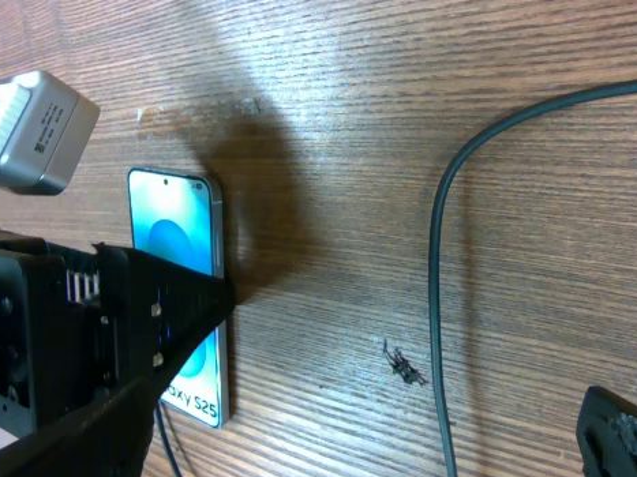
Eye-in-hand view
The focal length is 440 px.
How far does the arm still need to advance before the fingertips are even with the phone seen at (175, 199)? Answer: 14.2 centimetres
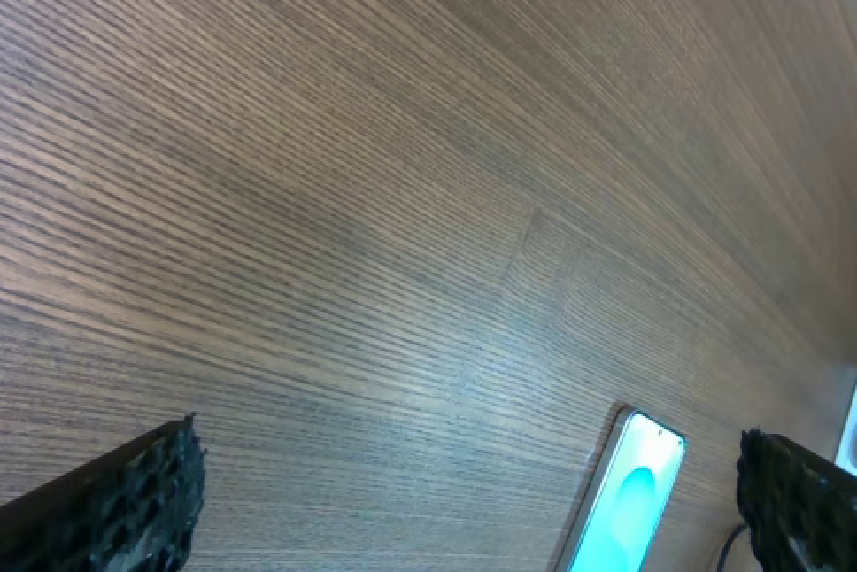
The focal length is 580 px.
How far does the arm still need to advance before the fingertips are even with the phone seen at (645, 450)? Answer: 16.4 centimetres
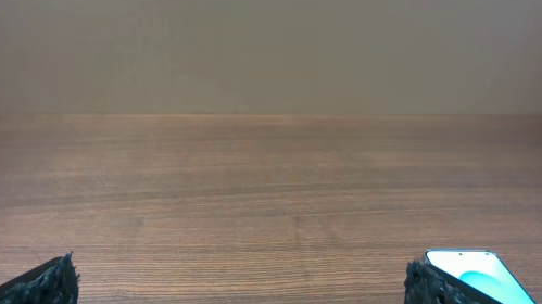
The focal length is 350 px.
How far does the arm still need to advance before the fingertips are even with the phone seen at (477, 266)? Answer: 17.0 centimetres
